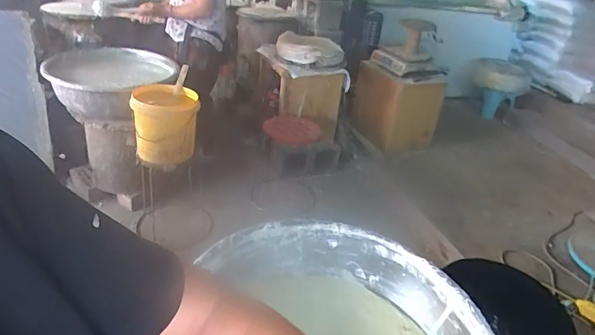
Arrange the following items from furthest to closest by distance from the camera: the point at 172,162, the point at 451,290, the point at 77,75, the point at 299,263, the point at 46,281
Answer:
the point at 77,75
the point at 172,162
the point at 299,263
the point at 451,290
the point at 46,281

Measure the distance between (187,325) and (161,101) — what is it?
1.586 meters

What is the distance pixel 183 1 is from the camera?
2024mm

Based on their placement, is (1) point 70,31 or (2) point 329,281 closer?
(2) point 329,281

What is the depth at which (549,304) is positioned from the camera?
984 mm

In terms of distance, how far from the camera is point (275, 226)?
97.3 cm

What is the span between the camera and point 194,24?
80.60 inches

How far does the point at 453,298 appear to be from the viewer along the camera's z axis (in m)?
0.886

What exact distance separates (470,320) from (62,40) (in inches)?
85.13

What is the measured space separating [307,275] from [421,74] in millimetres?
1929

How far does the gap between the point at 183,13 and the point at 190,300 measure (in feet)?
6.527

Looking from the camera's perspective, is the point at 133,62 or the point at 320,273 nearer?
the point at 320,273

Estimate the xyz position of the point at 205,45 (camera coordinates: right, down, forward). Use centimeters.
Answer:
(-45.3, -60.5, 212.2)

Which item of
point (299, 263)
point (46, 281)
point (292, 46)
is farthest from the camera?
point (292, 46)

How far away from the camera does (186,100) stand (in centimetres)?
177.5

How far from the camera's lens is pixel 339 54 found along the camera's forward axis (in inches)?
97.77

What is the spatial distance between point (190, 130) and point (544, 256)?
5.949 ft

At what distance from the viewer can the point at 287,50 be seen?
2.317 m

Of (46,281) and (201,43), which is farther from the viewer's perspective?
(201,43)

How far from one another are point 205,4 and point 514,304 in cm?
173.1

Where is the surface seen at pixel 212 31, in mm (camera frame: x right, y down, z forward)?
(-411, -655, 2070)

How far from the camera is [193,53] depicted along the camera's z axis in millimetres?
2072

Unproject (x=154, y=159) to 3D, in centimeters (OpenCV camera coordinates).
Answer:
(-57.3, -3.1, 171.6)
